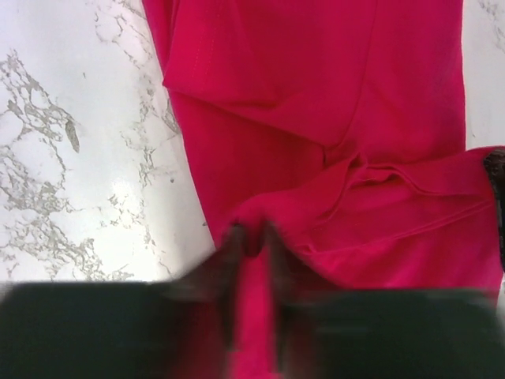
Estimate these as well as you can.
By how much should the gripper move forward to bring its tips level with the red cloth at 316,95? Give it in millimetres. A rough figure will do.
92 millimeters.
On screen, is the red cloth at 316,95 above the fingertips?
Yes.
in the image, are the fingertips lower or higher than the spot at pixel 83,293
Higher.
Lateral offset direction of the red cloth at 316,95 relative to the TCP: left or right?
Right.
